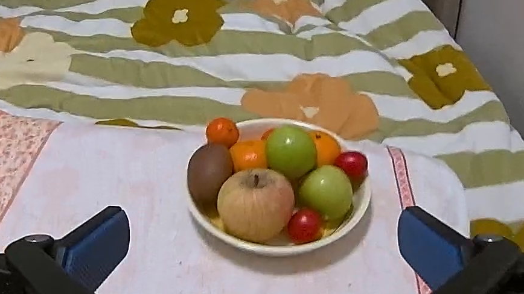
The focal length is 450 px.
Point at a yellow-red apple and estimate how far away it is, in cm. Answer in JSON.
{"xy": [255, 205], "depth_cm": 40.1}
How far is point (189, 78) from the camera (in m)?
0.998
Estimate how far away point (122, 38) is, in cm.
113.8
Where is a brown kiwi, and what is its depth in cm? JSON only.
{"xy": [210, 172], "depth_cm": 44.7}
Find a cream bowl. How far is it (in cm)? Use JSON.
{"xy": [360, 211], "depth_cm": 43.3}
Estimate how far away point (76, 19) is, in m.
1.207
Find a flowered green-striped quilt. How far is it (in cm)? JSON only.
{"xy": [194, 49], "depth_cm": 107.7}
